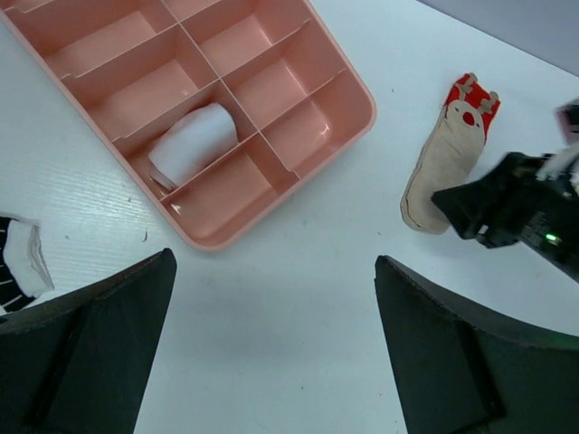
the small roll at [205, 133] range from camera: 33.3 cm
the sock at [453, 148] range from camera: 49.0 cm
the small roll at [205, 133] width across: 4.9 cm
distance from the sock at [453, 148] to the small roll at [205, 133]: 34.6 cm
